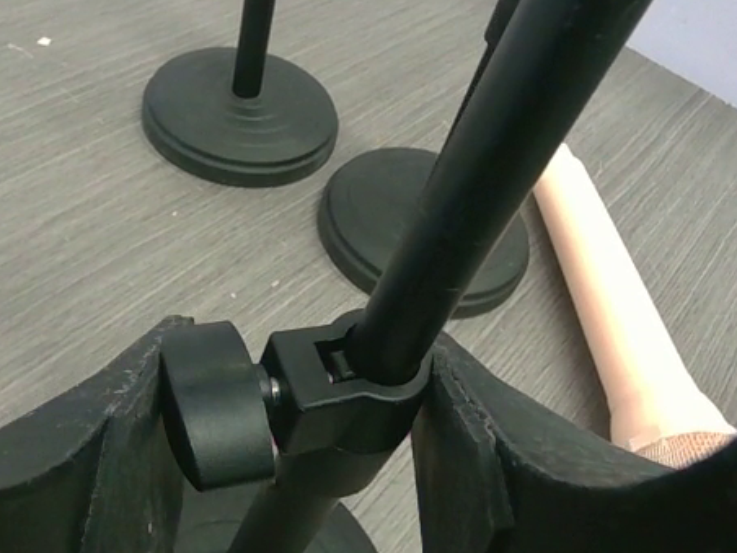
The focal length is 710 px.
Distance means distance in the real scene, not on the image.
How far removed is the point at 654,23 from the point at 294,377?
0.58m

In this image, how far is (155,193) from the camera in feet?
1.15

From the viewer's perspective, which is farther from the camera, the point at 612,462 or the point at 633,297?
the point at 633,297

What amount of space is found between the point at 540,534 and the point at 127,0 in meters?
0.48

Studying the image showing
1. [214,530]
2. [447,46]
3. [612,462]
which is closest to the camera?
[612,462]

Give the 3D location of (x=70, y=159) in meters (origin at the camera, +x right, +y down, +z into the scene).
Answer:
(-0.154, -0.060, 0.350)

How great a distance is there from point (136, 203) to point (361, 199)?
0.11 m

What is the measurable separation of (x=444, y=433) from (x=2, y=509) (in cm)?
6.5

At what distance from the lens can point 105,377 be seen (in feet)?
0.35

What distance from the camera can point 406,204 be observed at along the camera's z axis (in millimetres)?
365

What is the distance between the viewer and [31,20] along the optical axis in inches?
16.47

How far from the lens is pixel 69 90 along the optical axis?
0.38m

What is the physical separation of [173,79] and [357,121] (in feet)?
0.37

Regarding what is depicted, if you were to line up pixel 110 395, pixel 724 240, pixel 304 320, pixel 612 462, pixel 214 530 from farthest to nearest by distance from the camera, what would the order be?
pixel 724 240 → pixel 304 320 → pixel 214 530 → pixel 110 395 → pixel 612 462

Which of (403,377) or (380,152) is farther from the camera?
(380,152)

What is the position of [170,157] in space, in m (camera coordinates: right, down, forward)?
(-0.105, -0.063, 0.364)

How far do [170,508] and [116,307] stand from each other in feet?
0.65

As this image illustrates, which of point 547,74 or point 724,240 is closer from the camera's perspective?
point 547,74

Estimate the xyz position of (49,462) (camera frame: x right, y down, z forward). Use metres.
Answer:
(-0.034, 0.020, 0.073)

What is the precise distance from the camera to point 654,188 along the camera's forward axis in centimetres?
46.2

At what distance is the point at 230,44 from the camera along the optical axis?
0.45 metres

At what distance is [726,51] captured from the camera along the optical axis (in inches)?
22.38

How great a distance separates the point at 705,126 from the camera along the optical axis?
0.53 metres
